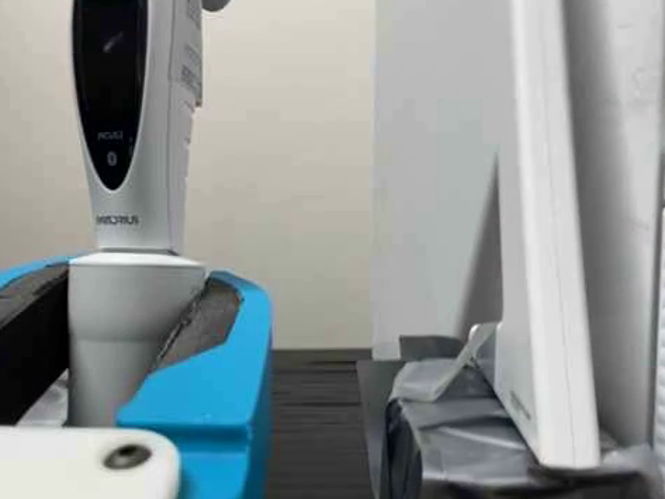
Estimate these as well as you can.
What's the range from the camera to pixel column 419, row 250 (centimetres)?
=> around 46.0 centimetres
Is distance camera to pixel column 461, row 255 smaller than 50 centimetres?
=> yes
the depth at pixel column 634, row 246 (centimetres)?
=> around 24.7 centimetres
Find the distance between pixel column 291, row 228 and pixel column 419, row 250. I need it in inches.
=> around 19.3 inches
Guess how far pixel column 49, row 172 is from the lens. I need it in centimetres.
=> around 92.3 centimetres
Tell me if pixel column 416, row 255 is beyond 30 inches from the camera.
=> no
